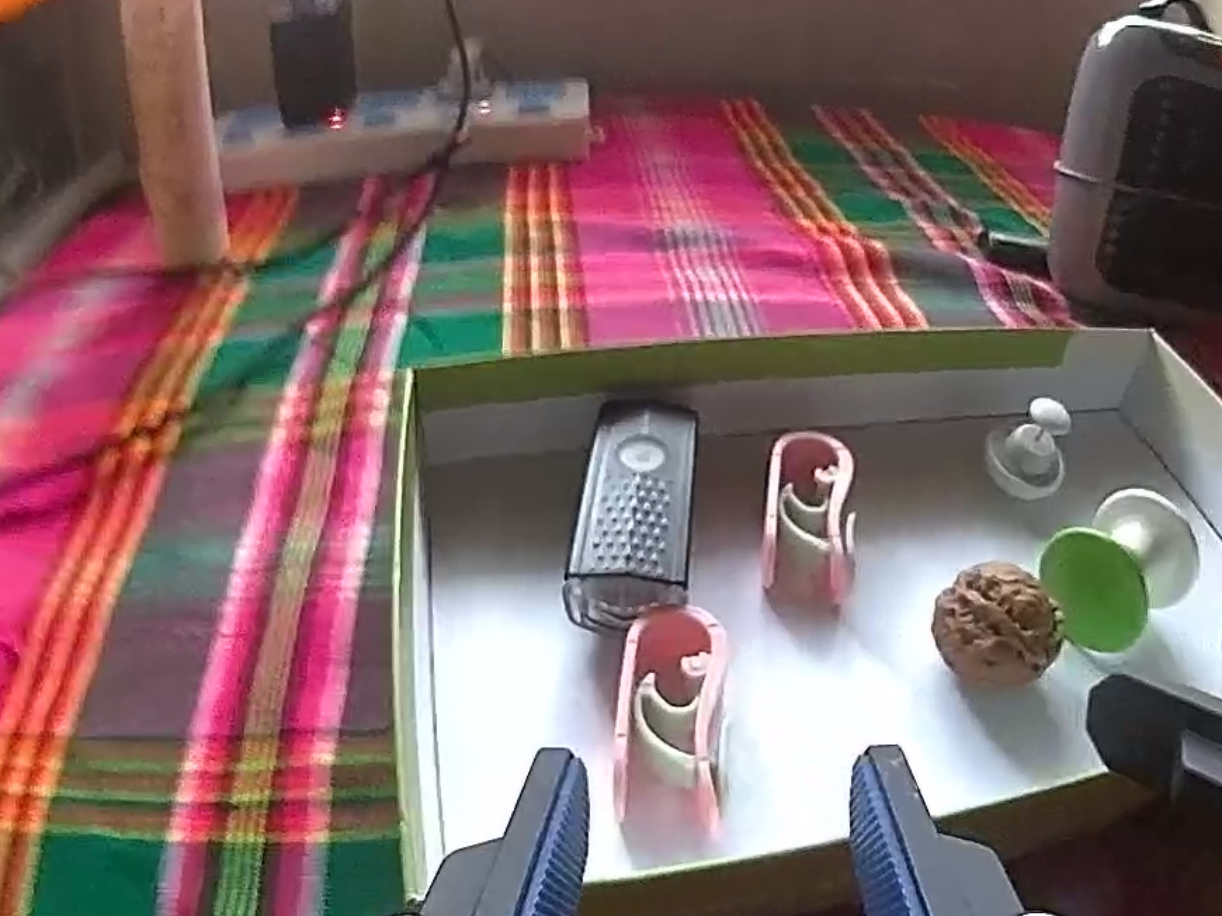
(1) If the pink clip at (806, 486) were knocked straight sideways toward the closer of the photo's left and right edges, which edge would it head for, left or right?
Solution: right
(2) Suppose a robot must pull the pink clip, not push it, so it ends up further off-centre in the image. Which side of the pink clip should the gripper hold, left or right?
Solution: right
